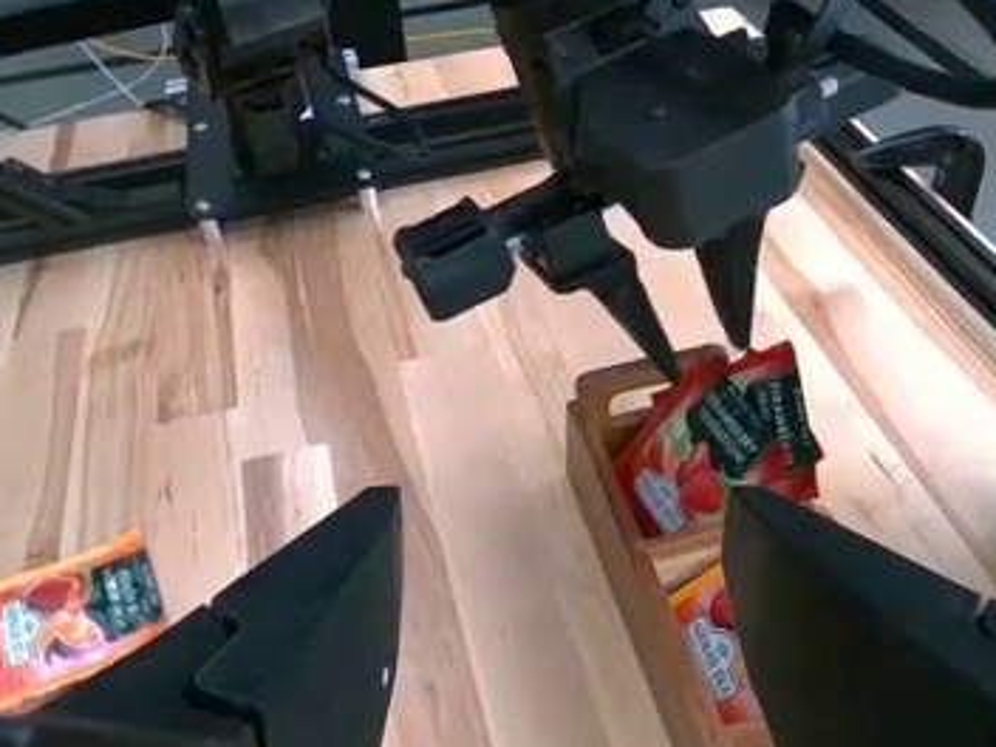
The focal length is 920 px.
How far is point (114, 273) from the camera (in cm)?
58.5
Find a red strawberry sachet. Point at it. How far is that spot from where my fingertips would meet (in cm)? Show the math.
Where the fingertips would meet: at (583, 516), depth ~ 10.9 cm
Red strawberry sachet: at (722, 437), depth ~ 35.3 cm
Ahead = object depth - fingertip depth = 35.3 - 10.9 = 24.4 cm
Right of the fingertips ~ 7.7 cm
Down from the fingertips ~ 1.1 cm
Total distance = sqrt(ahead**2 + right**2 + down**2) = sqrt(24.4**2 + 7.7**2 + 1.1**2) = 25.6 cm
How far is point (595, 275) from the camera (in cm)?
31.9
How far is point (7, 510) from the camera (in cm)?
44.8
